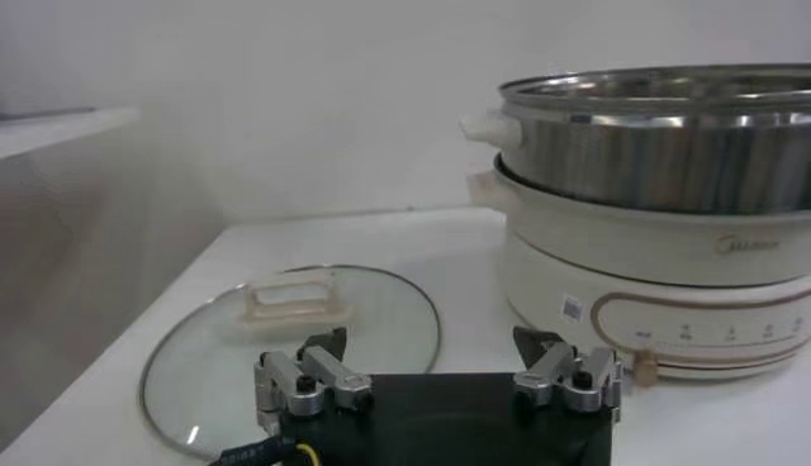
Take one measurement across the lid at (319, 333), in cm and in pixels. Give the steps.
Physical size ~ 28.6 cm
Edge pixels: (141, 407), (422, 291)
Size in pixels = sqrt((422 - 141)**2 + (407 - 291)**2) = 304 px
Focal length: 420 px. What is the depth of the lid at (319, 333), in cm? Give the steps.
Depth = focal length * physical size / size in pixels = 420 * 28.6 / 304 = 39.5 cm
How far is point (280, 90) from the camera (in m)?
0.638
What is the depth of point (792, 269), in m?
0.282
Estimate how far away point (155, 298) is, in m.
0.775
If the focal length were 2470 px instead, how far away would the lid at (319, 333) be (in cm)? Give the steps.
Depth = focal length * physical size / size in pixels = 2470 * 28.6 / 304 = 232.4 cm
